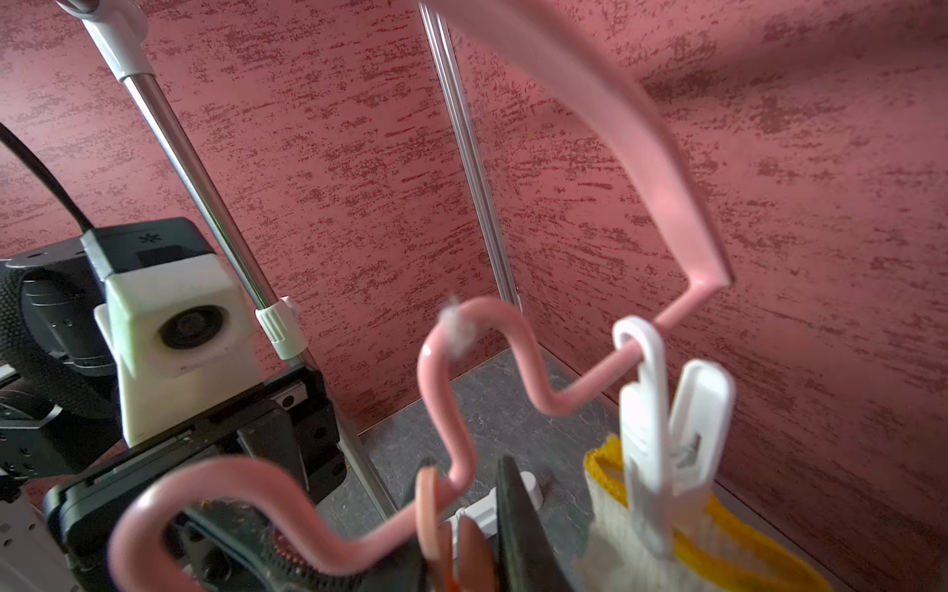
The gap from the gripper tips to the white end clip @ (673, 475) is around 56 mm.
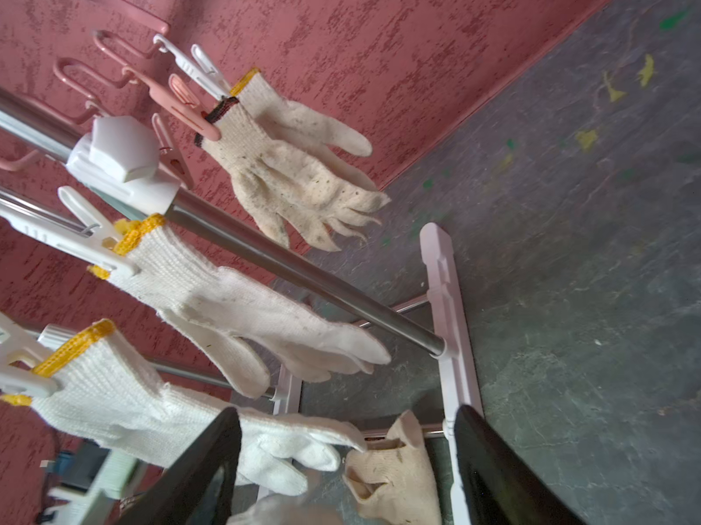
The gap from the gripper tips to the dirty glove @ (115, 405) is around 171 mm.
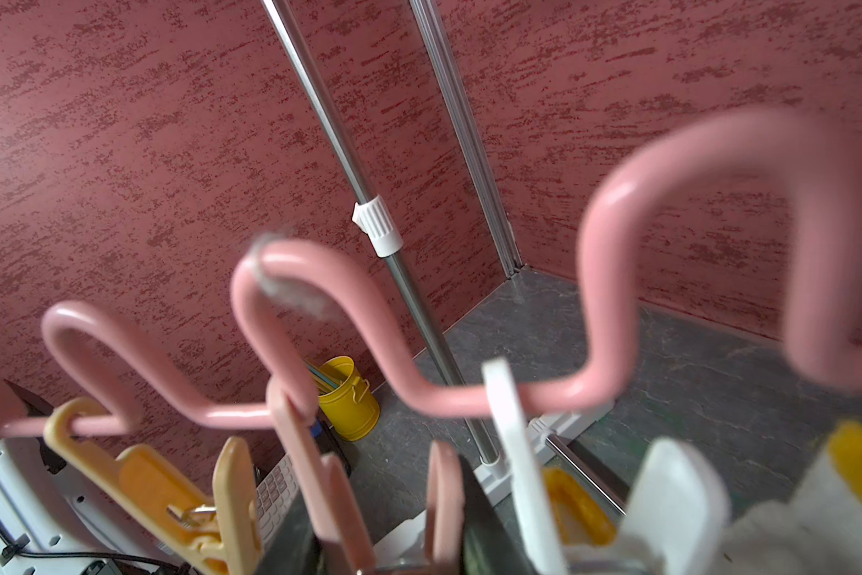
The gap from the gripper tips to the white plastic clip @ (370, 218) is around 253 mm.
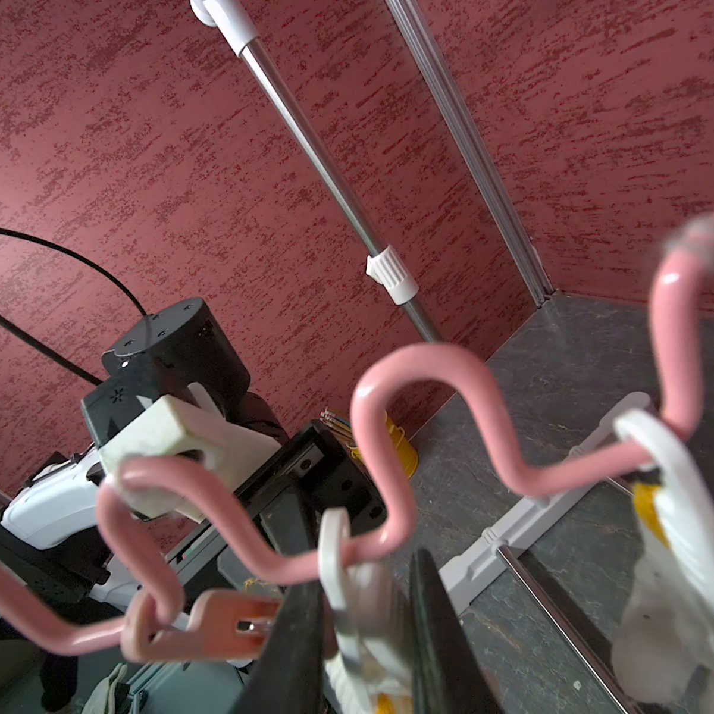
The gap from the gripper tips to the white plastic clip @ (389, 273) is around 309 mm.
